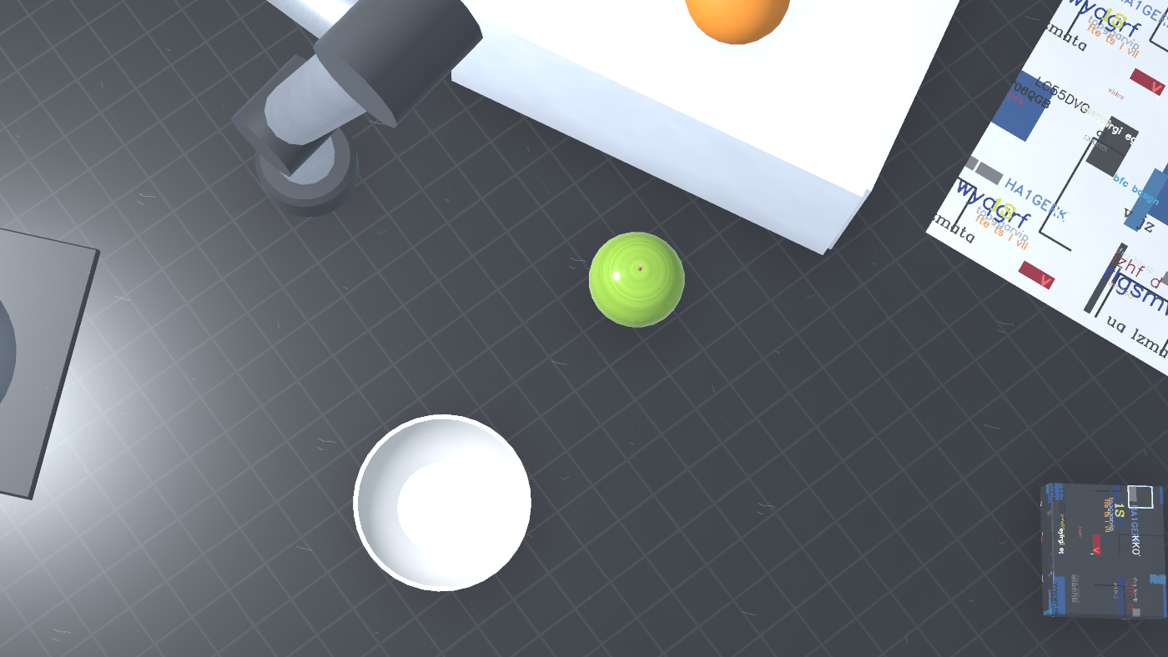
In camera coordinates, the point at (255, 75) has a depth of 1.39 metres.
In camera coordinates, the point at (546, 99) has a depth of 1.34 metres.
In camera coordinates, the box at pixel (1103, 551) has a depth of 1.32 metres.
